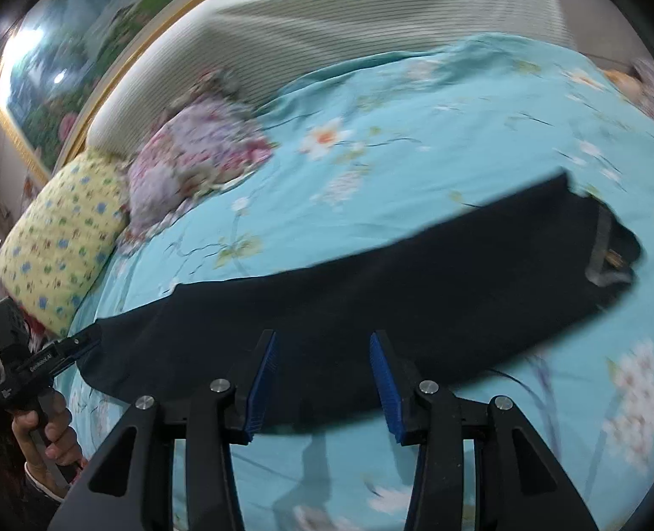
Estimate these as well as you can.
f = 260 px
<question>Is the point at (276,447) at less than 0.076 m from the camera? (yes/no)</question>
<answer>No.</answer>
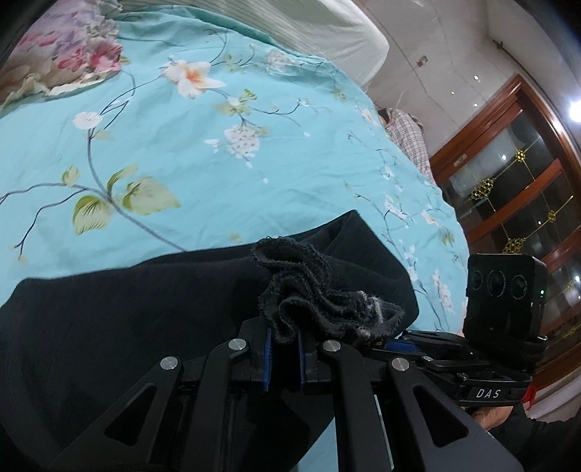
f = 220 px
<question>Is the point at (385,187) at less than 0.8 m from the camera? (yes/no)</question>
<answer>Yes.</answer>
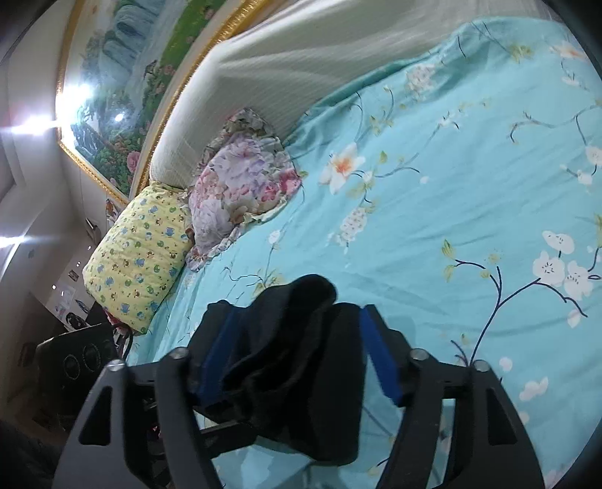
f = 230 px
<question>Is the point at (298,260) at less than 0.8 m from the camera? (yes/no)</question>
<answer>Yes.</answer>
